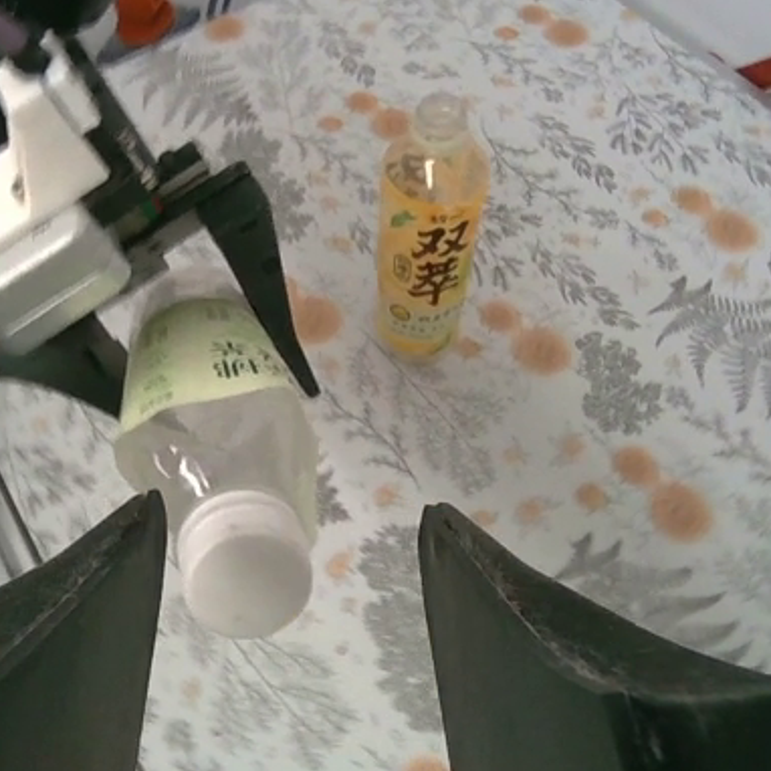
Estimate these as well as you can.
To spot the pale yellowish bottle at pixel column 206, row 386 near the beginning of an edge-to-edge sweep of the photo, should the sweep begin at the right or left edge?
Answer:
left
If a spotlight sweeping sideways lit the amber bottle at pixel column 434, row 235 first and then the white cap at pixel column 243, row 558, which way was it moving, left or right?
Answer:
left
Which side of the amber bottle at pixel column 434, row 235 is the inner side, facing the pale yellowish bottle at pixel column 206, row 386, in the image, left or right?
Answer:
left
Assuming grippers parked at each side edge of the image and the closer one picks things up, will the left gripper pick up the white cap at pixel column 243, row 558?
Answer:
yes
